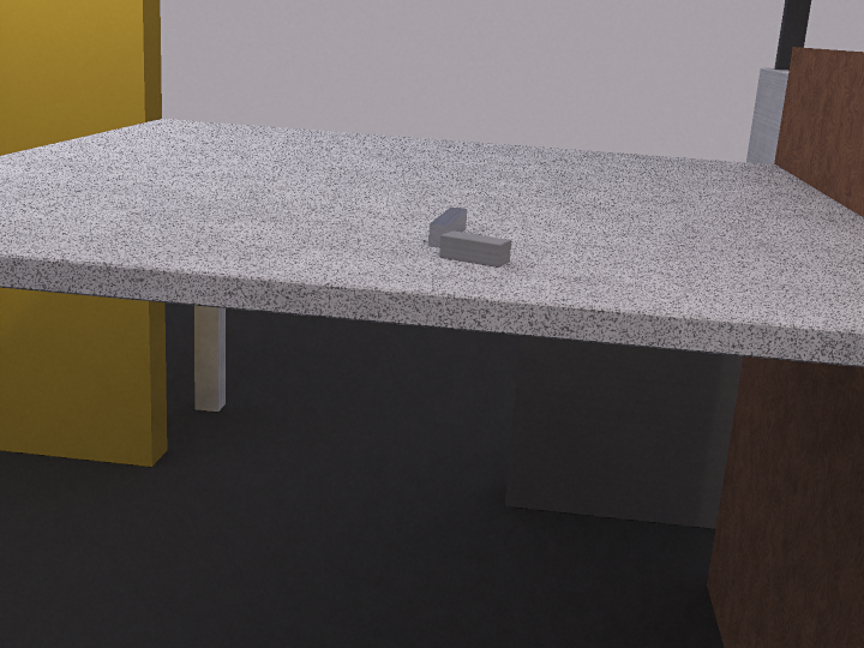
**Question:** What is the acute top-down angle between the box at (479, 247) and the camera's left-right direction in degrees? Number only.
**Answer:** 27

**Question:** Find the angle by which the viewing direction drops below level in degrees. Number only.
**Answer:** 17

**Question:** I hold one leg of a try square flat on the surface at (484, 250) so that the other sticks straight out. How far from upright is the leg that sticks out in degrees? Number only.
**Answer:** 90

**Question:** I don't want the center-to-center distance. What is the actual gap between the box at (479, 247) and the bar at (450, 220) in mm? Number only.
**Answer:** 18

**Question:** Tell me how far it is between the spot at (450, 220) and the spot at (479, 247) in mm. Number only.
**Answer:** 94

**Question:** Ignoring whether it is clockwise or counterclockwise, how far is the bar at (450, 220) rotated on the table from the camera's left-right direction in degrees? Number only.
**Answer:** 78

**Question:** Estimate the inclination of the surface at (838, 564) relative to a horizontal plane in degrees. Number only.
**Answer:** 90

